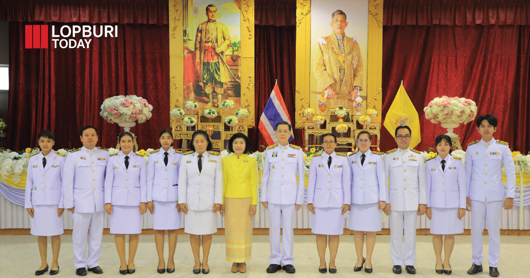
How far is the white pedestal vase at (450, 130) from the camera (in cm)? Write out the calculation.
Endpoints: (440, 124), (459, 124)
Actual size ≈ 32.4 cm
Size in the image = 459 - 440 = 19 px
Focal length ≈ 410 px
Distance from the camera = focal length × actual size / size in the image = 410 × 32.4 / 19 = 699.2 cm
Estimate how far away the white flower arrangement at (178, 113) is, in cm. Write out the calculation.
Endpoints: (169, 113), (184, 113)
Actual size ≈ 26.7 cm
Size in the image = 184 - 169 = 15 px
Distance from the camera = focal length × actual size / size in the image = 410 × 26.7 / 15 = 729.8 cm
